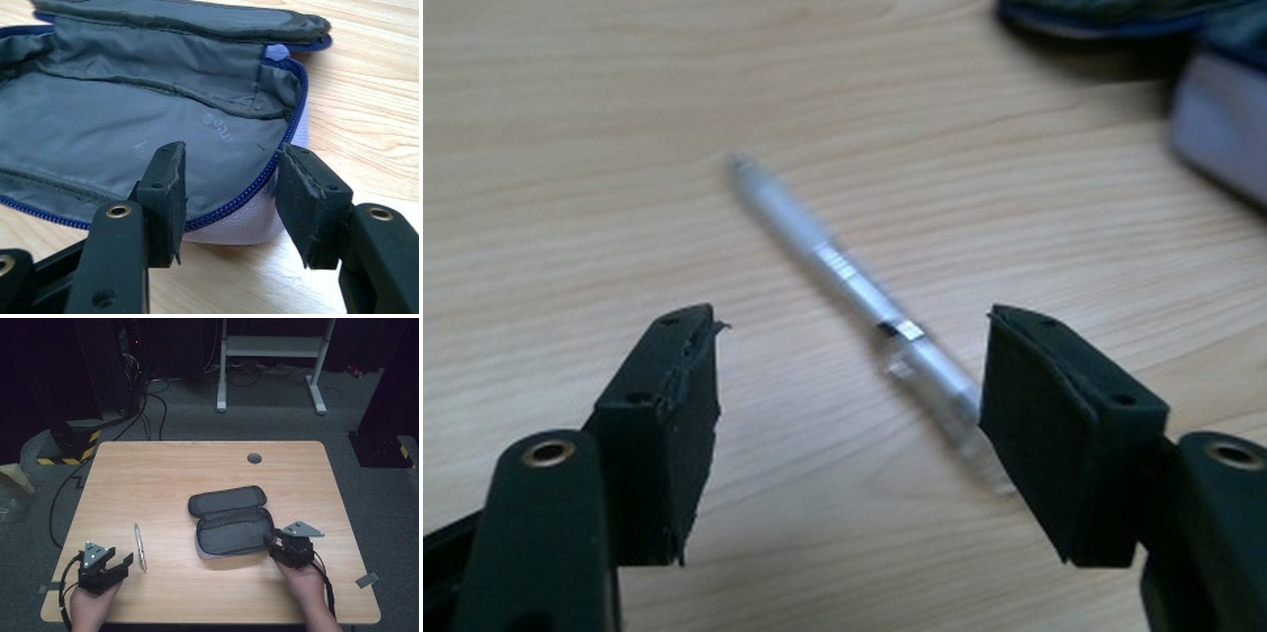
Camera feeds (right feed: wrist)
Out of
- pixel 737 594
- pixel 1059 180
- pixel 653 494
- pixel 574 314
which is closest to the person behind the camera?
pixel 653 494

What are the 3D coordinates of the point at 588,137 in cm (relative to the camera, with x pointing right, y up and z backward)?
(-9.3, 6.5, -20.0)

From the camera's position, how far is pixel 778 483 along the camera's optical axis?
0.138m

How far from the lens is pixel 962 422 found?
0.148 m

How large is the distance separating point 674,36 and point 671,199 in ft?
0.343

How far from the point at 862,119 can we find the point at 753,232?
75mm

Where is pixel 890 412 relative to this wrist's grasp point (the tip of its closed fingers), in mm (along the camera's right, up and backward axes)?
(12, -18, -40)

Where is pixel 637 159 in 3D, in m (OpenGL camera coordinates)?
(-0.073, 0.056, -0.197)

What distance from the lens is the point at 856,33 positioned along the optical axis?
0.265 meters

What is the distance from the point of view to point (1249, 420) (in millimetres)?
168

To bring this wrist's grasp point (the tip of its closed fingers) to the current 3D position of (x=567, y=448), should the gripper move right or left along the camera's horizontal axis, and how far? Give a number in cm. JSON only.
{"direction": "left", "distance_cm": 3.3}

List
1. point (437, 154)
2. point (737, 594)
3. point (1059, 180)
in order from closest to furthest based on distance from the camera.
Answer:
1. point (737, 594)
2. point (437, 154)
3. point (1059, 180)

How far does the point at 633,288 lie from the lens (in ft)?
0.541

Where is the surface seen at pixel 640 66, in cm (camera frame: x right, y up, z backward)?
(-8.4, 10.3, -22.9)

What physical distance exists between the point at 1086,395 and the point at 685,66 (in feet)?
0.713

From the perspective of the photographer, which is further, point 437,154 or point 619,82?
point 619,82

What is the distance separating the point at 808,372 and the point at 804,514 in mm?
39

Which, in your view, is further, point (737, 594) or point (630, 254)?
point (630, 254)

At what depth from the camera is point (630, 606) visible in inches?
4.64

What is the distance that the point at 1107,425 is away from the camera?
7.3 cm

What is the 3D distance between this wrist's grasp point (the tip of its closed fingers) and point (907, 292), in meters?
0.069

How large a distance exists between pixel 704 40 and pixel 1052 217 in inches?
6.47

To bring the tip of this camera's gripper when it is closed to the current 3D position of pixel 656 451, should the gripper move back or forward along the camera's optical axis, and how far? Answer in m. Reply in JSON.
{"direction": "back", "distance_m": 0.043}

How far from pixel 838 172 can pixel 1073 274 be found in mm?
86

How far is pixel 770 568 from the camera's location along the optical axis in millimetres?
127

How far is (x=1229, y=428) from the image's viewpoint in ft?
0.543
